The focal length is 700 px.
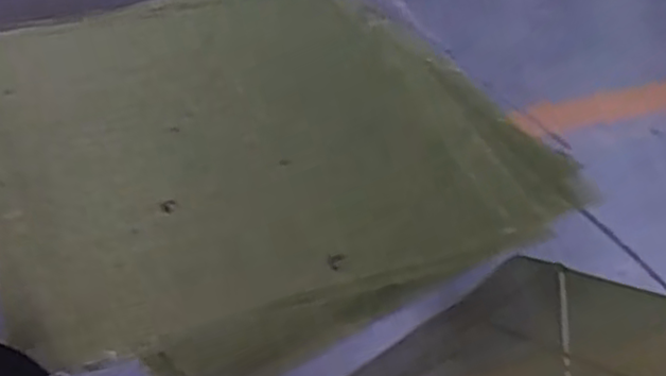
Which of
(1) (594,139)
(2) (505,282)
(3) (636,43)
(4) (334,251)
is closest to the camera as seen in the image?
(4) (334,251)

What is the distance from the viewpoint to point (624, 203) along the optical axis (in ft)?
4.350

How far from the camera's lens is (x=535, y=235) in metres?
0.664

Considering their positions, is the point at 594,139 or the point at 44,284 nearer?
the point at 44,284

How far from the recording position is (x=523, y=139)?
29.65 inches

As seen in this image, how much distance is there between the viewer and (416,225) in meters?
0.643

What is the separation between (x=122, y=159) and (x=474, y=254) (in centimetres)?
34.0

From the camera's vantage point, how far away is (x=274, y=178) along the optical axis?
65.7 cm

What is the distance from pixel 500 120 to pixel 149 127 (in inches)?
14.48

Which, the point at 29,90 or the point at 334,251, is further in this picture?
the point at 29,90

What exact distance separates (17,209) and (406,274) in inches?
13.79

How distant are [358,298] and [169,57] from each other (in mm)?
387

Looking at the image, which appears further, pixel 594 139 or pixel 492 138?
pixel 594 139

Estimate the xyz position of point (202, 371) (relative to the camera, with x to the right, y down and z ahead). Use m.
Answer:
(-0.100, 0.139, 0.512)

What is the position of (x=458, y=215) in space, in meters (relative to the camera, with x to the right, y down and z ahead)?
(0.114, 0.026, 0.656)

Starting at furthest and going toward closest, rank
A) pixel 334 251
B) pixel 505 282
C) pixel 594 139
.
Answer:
pixel 594 139 → pixel 505 282 → pixel 334 251

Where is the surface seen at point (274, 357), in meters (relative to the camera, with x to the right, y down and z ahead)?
(-0.047, 0.133, 0.537)

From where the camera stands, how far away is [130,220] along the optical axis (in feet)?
1.960

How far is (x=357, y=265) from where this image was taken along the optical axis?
60.0cm

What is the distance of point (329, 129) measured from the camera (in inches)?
28.13

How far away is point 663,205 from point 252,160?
96.6cm

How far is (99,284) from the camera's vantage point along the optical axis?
1.779 feet

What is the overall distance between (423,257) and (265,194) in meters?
0.153
